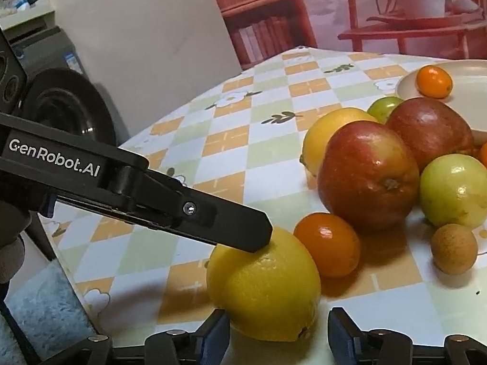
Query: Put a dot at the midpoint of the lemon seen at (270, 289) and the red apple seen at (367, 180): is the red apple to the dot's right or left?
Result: Right.
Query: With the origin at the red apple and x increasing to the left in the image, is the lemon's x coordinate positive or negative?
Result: Positive.
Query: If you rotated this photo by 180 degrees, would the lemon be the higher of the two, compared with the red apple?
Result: Yes.
